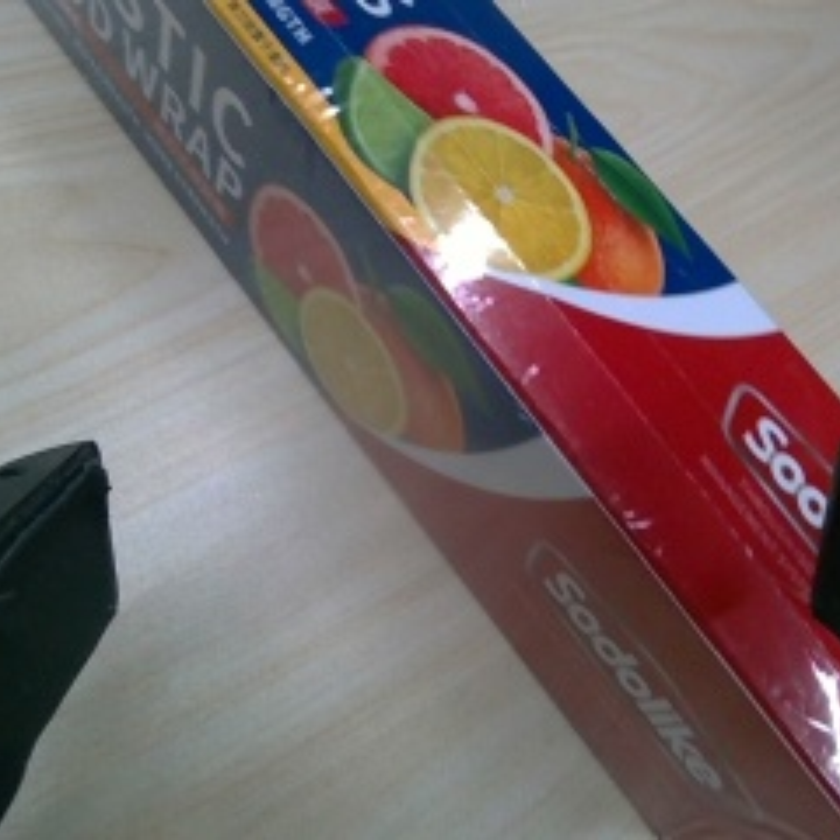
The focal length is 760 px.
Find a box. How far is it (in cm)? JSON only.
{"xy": [596, 421], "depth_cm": 10.9}
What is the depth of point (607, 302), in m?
0.116
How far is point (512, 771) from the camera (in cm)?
13.9
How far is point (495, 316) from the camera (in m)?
0.110
